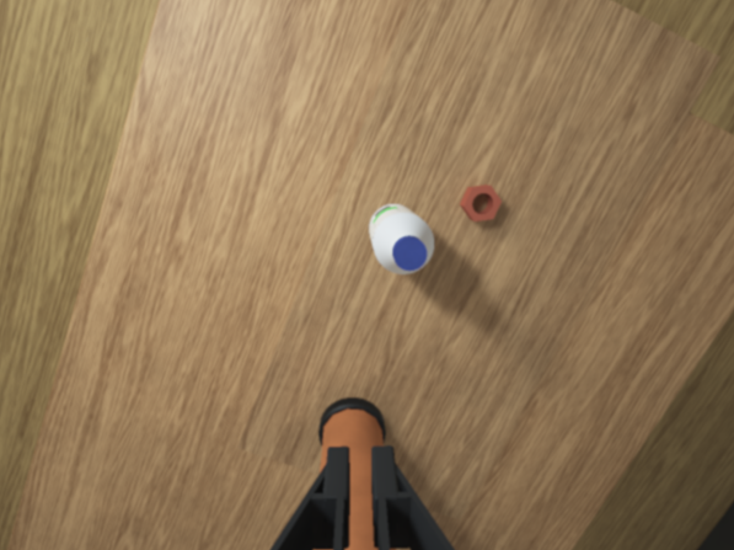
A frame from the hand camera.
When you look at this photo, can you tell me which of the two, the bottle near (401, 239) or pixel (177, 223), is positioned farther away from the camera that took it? Pixel (177, 223)
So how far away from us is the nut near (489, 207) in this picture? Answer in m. 0.52 meters
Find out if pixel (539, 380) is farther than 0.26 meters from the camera Yes
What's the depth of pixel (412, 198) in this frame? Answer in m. 0.52 meters
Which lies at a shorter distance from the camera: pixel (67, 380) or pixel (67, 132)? Pixel (67, 380)
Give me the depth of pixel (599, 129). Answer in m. 0.51 meters
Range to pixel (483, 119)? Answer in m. 0.50 meters
